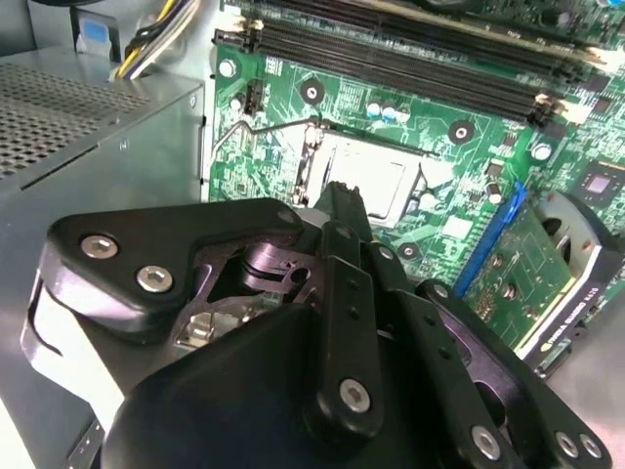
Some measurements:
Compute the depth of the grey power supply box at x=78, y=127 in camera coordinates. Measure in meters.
The depth is 0.140 m.

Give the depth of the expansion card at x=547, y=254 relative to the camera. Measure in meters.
The camera is 0.155 m from the expansion card at x=547, y=254.

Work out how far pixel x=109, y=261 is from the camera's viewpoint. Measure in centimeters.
7.0 cm from the camera.

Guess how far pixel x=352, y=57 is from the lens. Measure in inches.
Its depth is about 6.8 in.

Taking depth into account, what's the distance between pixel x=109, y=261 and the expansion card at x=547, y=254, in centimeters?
I get 15.7 cm.

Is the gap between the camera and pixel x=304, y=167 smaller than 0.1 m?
No

